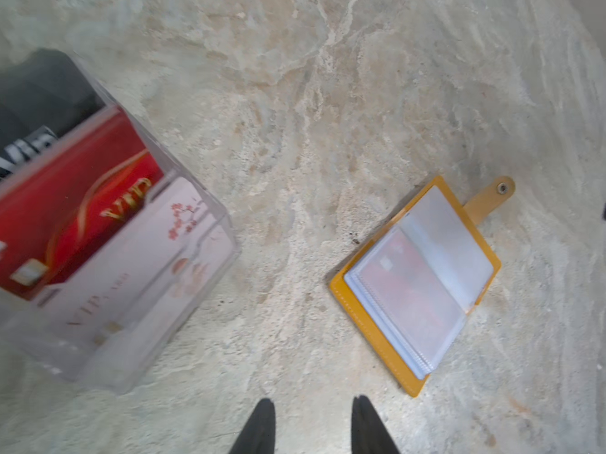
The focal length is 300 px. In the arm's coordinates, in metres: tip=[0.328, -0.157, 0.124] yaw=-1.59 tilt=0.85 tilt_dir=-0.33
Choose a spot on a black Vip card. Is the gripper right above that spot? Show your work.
Black Vip card: at (10, 138)
Spot straight below the gripper: (248, 383)
Offset right in the image ~ -0.120 m
Offset up in the image ~ 0.102 m
Image right, in the arm's axes = (cos(yaw), sin(yaw)) = (cos(-1.59), sin(-1.59)) = (-0.019, -1.000)
Image up, in the arm's axes = (-sin(yaw), cos(yaw)) = (1.000, -0.019)
Move = offset right * image right + offset up * image up = -0.120 * (-0.019, -1.000) + 0.102 * (1.000, -0.019) = (0.104, 0.118) m
Target = tip + move = (0.328, -0.157) + (0.104, 0.118) = (0.432, -0.039) m
Distance to move = sqrt(0.104**2 + 0.118**2) = 0.157 m
Lined up (within 0.02 m)? 0.157 >= 0.02, so no
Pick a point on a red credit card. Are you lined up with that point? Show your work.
Red credit card: at (403, 299)
Spot straight below the gripper: (248, 383)
Offset right in the image ~ 0.116 m
Offset up in the image ~ 0.053 m
Image right, in the arm's axes = (cos(yaw), sin(yaw)) = (cos(-1.59), sin(-1.59)) = (-0.019, -1.000)
Image up, in the arm's axes = (-sin(yaw), cos(yaw)) = (1.000, -0.019)
Move = offset right * image right + offset up * image up = 0.116 * (-0.019, -1.000) + 0.053 * (1.000, -0.019) = (0.051, -0.117) m
Target = tip + move = (0.328, -0.157) + (0.051, -0.117) = (0.379, -0.274) m
Distance to move = sqrt(0.051**2 + (-0.117)**2) = 0.128 m
Lined up (within 0.02 m)? 0.128 >= 0.02, so no
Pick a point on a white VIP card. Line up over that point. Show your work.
White VIP card: at (146, 269)
Spot straight below the gripper: (248, 383)
Offset right in the image ~ -0.063 m
Offset up in the image ~ 0.057 m
Image right, in the arm's axes = (cos(yaw), sin(yaw)) = (cos(-1.59), sin(-1.59)) = (-0.019, -1.000)
Image up, in the arm's axes = (-sin(yaw), cos(yaw)) = (1.000, -0.019)
Move = offset right * image right + offset up * image up = -0.063 * (-0.019, -1.000) + 0.057 * (1.000, -0.019) = (0.058, 0.062) m
Target = tip + move = (0.328, -0.157) + (0.058, 0.062) = (0.386, -0.095) m
Distance to move = sqrt(0.058**2 + 0.062**2) = 0.085 m
Lined up before moving (within 0.02 m)? 0.085 >= 0.02, so no
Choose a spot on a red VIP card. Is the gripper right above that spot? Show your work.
Red VIP card: at (46, 226)
Spot straight below the gripper: (248, 383)
Offset right in the image ~ -0.103 m
Offset up in the image ~ 0.068 m
Image right, in the arm's axes = (cos(yaw), sin(yaw)) = (cos(-1.59), sin(-1.59)) = (-0.019, -1.000)
Image up, in the arm's axes = (-sin(yaw), cos(yaw)) = (1.000, -0.019)
Move = offset right * image right + offset up * image up = -0.103 * (-0.019, -1.000) + 0.068 * (1.000, -0.019) = (0.070, 0.102) m
Target = tip + move = (0.328, -0.157) + (0.070, 0.102) = (0.398, -0.055) m
Distance to move = sqrt(0.070**2 + 0.102**2) = 0.124 m
Lined up (within 0.02 m)? 0.124 >= 0.02, so no
